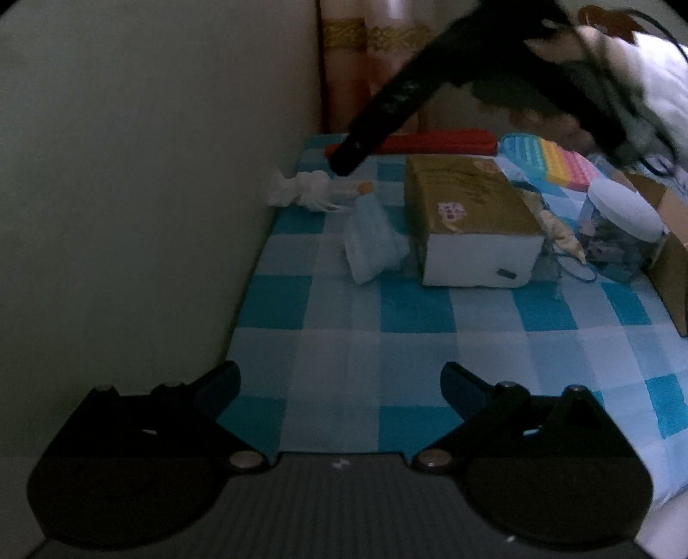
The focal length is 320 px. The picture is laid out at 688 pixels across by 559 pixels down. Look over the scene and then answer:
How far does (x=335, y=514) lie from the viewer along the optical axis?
4.2 centimetres

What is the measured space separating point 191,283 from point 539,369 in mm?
234

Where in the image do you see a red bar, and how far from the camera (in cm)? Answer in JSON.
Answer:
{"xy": [412, 142], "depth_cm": 43.1}

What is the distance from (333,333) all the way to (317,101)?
1.610 feet

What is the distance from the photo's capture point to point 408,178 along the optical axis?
0.944ft

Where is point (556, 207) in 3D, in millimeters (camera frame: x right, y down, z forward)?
(270, -102, 331)

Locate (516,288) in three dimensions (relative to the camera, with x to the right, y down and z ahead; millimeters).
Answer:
(145, 0, 240)

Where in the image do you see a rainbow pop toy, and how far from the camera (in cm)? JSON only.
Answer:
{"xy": [550, 158], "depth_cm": 41.9}

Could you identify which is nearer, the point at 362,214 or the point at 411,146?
the point at 362,214

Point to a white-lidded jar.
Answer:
(619, 232)

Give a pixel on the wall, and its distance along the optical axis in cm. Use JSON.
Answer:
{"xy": [150, 171], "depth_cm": 13.0}

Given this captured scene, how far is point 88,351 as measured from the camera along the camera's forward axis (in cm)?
9.5

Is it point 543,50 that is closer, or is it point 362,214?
point 543,50

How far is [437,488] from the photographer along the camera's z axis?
47 mm

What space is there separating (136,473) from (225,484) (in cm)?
2.0

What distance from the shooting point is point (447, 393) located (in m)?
0.121

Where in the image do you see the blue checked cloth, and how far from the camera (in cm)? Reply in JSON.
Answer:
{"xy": [387, 339], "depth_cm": 21.5}

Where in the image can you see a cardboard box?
[671, 267]

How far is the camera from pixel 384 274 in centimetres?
25.8

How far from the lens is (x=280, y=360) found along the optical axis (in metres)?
0.207

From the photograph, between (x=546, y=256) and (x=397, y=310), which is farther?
(x=546, y=256)

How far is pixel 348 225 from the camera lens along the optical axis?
0.264 m

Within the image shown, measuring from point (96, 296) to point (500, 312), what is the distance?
0.827 ft
